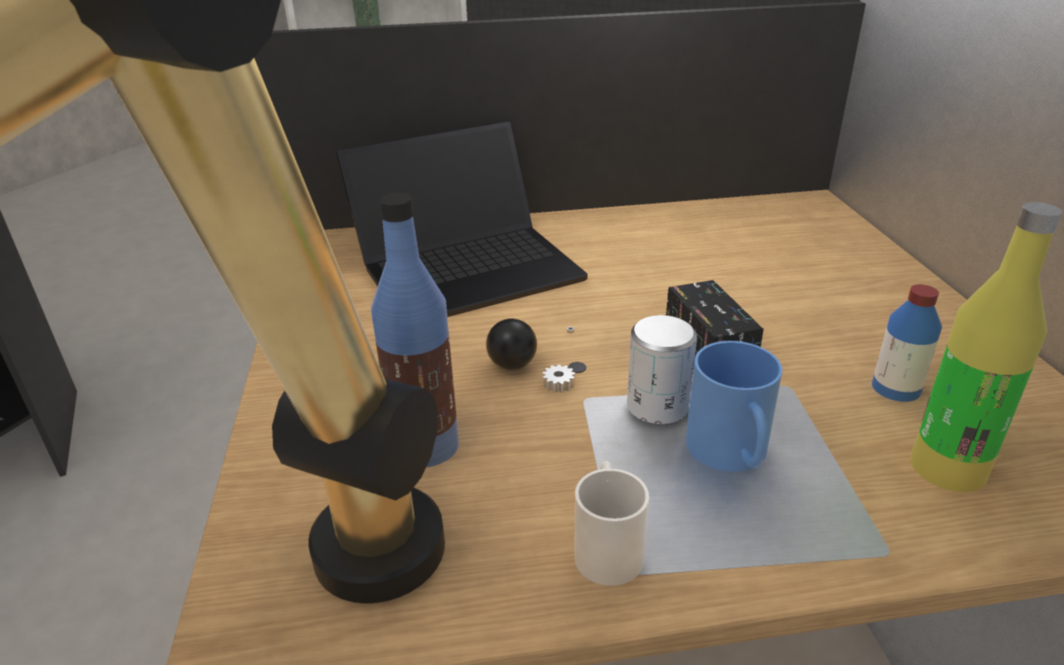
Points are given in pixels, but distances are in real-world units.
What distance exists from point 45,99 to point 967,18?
114.9 centimetres

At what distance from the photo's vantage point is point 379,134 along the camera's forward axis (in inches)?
51.31

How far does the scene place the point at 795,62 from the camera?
134.6 centimetres

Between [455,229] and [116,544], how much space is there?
1.123 m

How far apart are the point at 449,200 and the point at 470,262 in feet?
0.408

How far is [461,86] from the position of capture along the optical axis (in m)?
1.281

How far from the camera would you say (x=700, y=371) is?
2.616 feet

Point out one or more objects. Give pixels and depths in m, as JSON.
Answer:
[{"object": "bottle", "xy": [908, 346], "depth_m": 0.887}]

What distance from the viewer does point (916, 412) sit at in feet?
2.979

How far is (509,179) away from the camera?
4.338ft

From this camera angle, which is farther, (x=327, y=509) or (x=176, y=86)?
(x=327, y=509)

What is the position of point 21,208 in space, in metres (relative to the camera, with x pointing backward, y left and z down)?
(-3.385, 2.261, -0.550)

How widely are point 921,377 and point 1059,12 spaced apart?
0.472 meters

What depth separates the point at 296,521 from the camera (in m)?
0.780

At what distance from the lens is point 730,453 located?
2.677 ft

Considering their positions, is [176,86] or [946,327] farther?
[946,327]

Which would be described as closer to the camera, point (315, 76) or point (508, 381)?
point (508, 381)

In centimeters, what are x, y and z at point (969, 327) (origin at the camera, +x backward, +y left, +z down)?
(-71.9, -41.2, -0.4)
